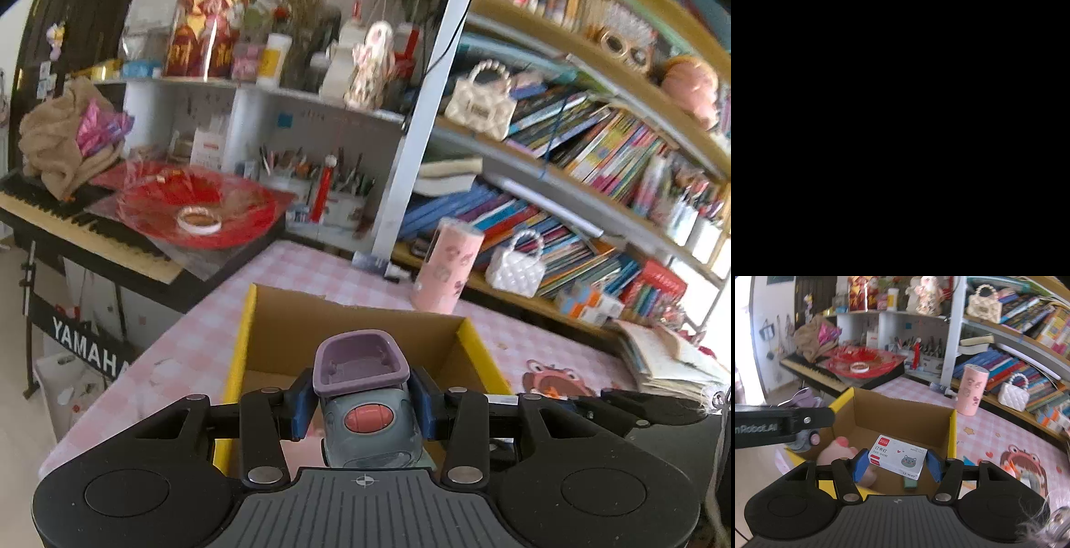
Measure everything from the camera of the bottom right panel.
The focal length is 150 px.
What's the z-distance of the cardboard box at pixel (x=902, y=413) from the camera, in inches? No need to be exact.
14 inches
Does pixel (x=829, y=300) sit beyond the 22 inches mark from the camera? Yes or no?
Yes
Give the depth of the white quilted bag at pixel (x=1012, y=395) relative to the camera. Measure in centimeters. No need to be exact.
47 centimeters
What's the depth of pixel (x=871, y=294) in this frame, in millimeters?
657 millimeters
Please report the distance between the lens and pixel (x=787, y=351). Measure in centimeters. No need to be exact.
182 centimeters
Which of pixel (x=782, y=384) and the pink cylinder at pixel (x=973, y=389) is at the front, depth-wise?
The pink cylinder at pixel (x=973, y=389)
